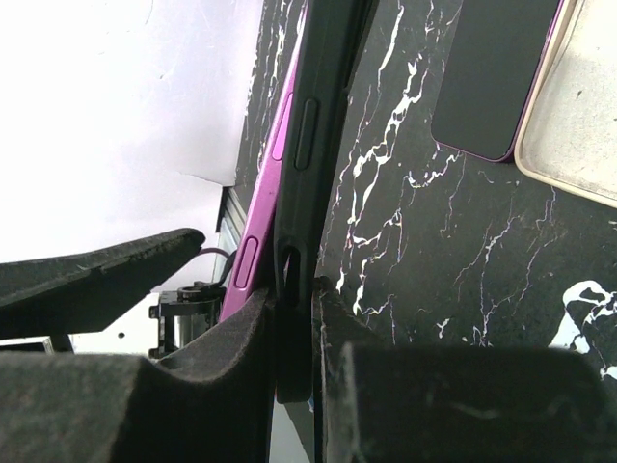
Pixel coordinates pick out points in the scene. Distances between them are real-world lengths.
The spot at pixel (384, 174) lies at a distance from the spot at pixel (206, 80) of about 16.6 inches.
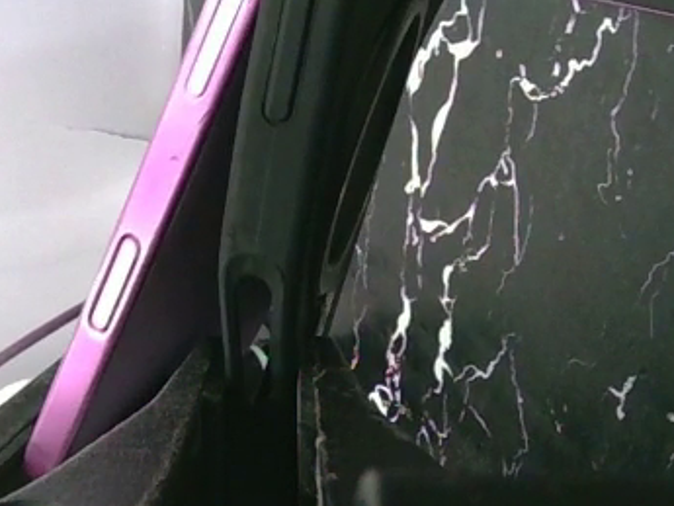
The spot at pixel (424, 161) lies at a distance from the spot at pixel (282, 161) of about 9.9 inches.
